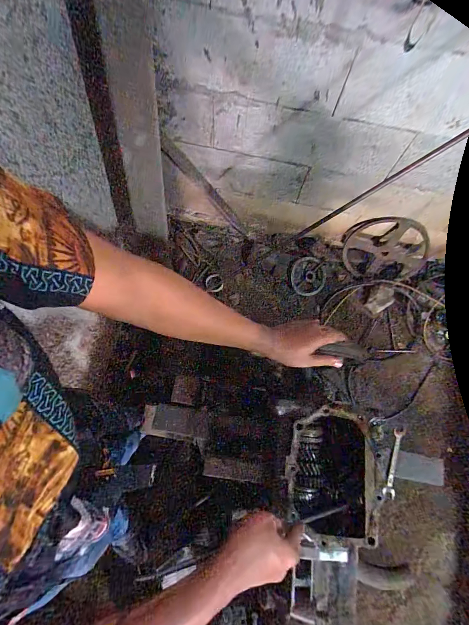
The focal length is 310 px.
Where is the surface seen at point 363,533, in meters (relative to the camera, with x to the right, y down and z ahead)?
(0.195, 0.335, 0.467)

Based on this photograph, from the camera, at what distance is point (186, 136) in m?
1.024

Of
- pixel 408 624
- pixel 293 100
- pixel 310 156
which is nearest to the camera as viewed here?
pixel 293 100

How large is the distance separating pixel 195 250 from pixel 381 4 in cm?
97.7

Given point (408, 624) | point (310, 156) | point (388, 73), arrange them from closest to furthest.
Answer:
1. point (388, 73)
2. point (310, 156)
3. point (408, 624)

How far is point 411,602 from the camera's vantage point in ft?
3.731

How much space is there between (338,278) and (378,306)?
0.672ft

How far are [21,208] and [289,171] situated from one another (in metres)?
0.996

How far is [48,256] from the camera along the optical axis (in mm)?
245

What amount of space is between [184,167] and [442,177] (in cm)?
89.0

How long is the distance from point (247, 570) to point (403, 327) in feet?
4.165

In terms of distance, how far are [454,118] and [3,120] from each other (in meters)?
1.039

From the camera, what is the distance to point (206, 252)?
1413mm

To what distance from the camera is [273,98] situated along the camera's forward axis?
0.821 meters

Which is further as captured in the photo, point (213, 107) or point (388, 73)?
point (213, 107)

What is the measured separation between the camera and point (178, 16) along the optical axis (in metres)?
0.722

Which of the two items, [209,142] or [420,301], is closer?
[209,142]

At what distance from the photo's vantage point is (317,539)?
0.467m

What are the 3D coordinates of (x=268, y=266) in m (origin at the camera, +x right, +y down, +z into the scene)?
(0.153, -0.211, 1.402)

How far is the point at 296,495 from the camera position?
52.5cm

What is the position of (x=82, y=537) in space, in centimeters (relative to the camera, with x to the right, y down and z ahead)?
(-18.9, 27.9, 38.4)

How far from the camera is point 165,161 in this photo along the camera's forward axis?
1178 millimetres

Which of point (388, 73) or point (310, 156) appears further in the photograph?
point (310, 156)
